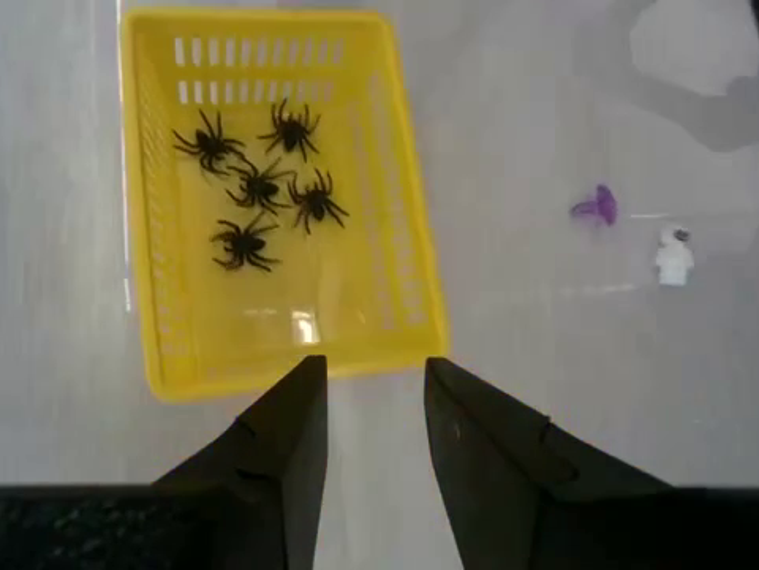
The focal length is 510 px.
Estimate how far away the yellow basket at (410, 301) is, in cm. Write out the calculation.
Physical size ≈ 11.5 cm
Edges: (128, 209), (419, 166)
Apparent size = √((419 − 128)² + (209 − 166)²) = 294 px
Depth = focal length × physical size / apparent size = 510 × 11.5 / 294 = 19.9 cm
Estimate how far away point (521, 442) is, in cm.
6.9
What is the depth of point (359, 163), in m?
0.253
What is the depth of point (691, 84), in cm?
33.2
